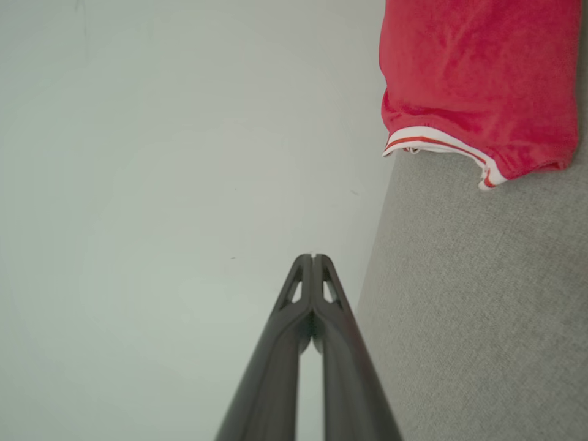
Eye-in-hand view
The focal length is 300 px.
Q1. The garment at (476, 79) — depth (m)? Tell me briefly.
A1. Roughly 0.135 meters from the viewpoint.

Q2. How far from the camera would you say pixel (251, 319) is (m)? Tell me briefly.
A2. I'd estimate 0.477 meters.

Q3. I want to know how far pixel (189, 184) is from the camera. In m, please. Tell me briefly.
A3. That's 0.433 meters.

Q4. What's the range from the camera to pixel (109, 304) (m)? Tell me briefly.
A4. Maybe 0.492 meters.

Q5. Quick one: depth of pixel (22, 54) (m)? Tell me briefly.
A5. Depth: 0.416 meters.

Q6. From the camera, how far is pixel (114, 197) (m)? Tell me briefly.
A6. It's 0.457 meters away.

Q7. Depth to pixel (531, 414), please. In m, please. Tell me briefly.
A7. Approximately 0.141 meters.

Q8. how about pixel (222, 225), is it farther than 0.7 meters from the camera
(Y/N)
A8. N

